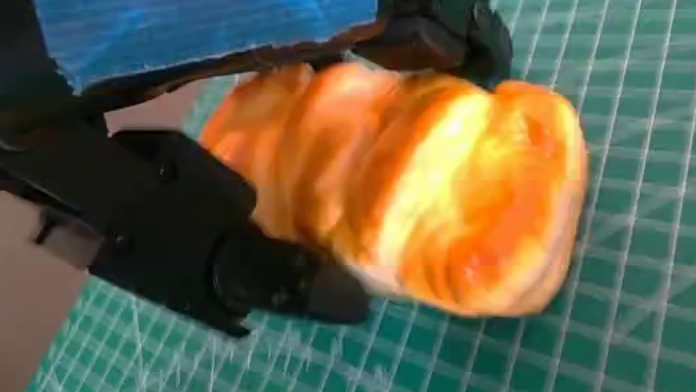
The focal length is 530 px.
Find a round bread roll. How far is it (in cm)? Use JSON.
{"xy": [442, 184], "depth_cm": 12.0}
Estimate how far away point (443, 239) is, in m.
0.117
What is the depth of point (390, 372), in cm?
13.9
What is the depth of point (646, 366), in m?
0.112
